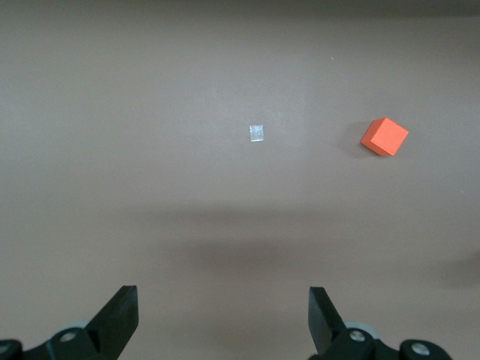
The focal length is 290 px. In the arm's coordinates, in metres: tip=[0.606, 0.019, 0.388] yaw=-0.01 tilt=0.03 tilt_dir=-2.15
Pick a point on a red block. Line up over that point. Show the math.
Red block: pixel (384, 138)
Where the gripper would land: (240, 192)
Error right in the image ≈ 0.252 m
Error up in the image ≈ 0.096 m
Image right, in the arm's axes = (cos(yaw), sin(yaw)) = (cos(-0.01), sin(-0.01)) = (1.000, -0.010)
Image up, in the arm's axes = (-sin(yaw), cos(yaw)) = (0.010, 1.000)
Move = error right × image right + error up × image up = 0.252 × (1.000, -0.010) + 0.096 × (0.010, 1.000) = (0.253, 0.093) m
Goal = tip + move = (0.606, 0.019) + (0.253, 0.093) = (0.859, 0.112) m
Distance to move = √(0.253² + 0.093²) = 0.270 m
Lined up before the move (within 0.02 m)? 0.270 ≥ 0.02, so no
